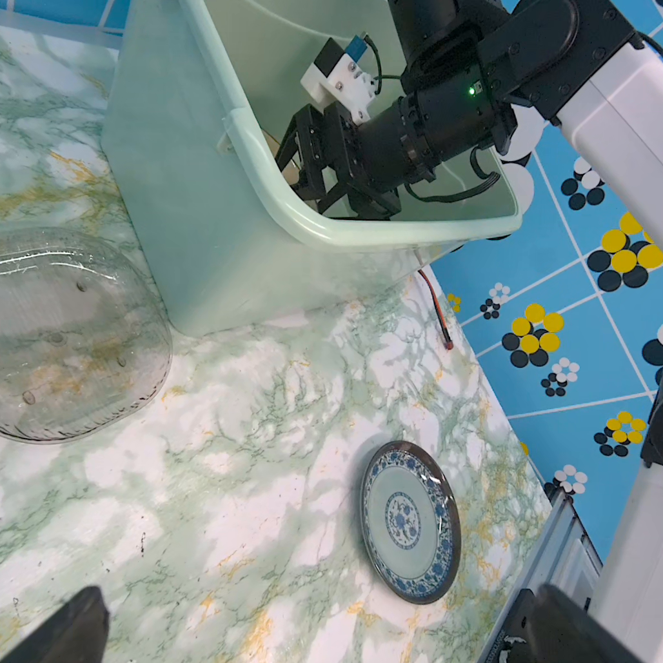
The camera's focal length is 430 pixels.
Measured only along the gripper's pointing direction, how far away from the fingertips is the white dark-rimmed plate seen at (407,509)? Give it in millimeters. roughly 302 mm
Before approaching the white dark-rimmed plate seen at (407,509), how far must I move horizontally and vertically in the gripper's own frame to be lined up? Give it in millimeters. right 110 mm, then down 266 mm
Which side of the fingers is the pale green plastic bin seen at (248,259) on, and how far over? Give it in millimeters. left 39 mm
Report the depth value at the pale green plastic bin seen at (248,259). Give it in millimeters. roughly 280 mm
